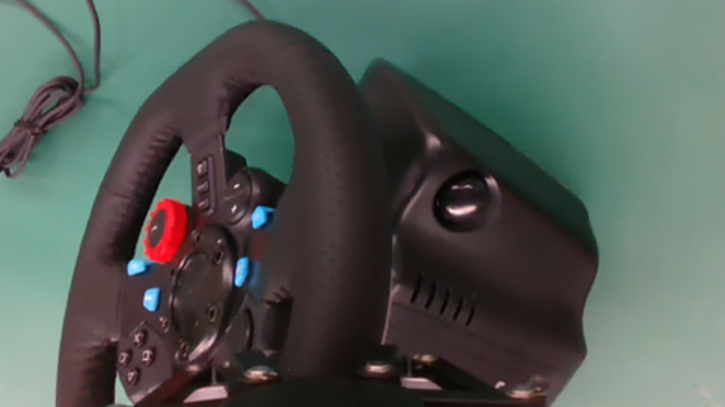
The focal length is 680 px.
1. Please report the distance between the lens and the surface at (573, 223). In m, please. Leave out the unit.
0.384
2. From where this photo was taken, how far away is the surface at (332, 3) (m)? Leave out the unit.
0.461
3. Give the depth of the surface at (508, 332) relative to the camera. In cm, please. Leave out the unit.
35.6
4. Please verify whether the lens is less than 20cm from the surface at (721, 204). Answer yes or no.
No
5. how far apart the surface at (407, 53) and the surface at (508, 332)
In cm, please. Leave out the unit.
20.0
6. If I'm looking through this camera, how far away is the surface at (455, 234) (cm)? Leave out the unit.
33.9
